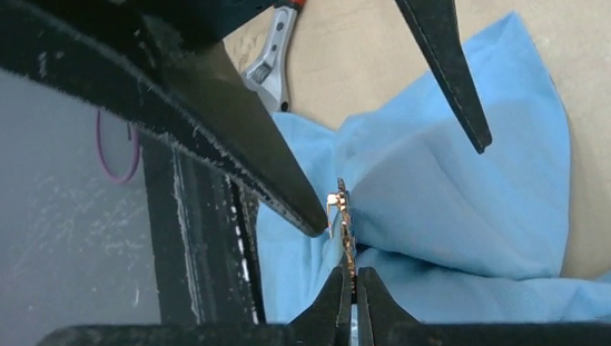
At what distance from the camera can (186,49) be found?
0.470 ft

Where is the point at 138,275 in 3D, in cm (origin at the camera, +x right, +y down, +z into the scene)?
(-16.6, 10.2, 51.0)

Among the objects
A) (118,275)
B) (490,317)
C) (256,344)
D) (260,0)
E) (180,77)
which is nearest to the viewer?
(256,344)

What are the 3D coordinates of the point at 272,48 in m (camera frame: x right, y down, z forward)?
(-0.030, -0.115, 0.449)

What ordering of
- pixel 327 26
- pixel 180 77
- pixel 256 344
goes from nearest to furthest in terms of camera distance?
1. pixel 256 344
2. pixel 180 77
3. pixel 327 26

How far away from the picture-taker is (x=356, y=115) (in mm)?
379

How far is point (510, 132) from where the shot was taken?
0.960 ft

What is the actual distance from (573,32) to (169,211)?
0.393 meters

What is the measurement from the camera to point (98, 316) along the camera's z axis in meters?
0.537

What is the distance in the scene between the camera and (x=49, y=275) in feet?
1.998

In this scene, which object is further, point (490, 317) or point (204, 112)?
point (490, 317)

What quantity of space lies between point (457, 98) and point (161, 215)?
425 millimetres

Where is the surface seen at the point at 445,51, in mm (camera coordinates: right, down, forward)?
(36, -31, 121)

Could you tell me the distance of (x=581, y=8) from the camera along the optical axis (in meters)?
0.296

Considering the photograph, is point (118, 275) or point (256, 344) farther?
point (118, 275)

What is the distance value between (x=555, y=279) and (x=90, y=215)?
0.503m

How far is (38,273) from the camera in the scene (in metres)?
0.624

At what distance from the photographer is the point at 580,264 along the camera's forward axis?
0.898ft

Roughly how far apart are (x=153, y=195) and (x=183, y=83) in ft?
1.352

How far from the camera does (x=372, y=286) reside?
11.7cm

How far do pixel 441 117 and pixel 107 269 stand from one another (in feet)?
1.295

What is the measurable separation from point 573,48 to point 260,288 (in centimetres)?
30.9

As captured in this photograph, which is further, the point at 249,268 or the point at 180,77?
the point at 249,268
